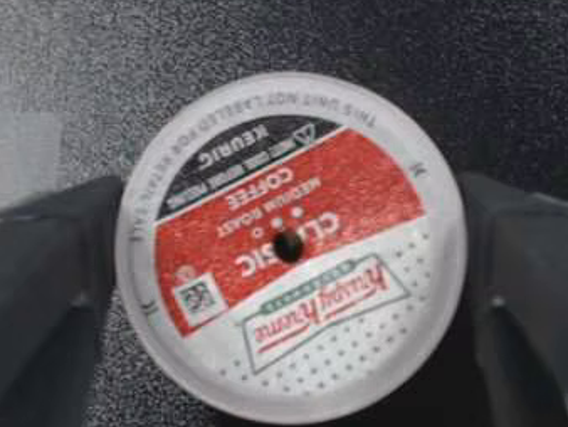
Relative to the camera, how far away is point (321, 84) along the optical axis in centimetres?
15.3

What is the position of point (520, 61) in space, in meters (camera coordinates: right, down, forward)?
(0.042, -0.027, 0.192)

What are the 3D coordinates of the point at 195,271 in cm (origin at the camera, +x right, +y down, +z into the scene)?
(-1.3, 0.8, 15.2)

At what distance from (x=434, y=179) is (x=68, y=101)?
77 millimetres

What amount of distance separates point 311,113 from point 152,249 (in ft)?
0.10

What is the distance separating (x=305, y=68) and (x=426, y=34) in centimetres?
2.3

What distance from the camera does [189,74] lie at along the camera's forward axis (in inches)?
7.67

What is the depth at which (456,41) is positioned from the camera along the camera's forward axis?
0.634 feet

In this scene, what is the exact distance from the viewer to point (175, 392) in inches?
7.47

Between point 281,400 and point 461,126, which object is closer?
point 281,400

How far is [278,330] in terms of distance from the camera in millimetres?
151

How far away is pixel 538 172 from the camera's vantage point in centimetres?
19.0

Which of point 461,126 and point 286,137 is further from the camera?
point 461,126

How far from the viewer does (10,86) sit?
0.645 ft

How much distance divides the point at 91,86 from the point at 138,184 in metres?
0.05

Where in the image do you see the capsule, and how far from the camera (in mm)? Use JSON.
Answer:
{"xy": [291, 268], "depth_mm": 153}

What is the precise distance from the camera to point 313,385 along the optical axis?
0.492 ft
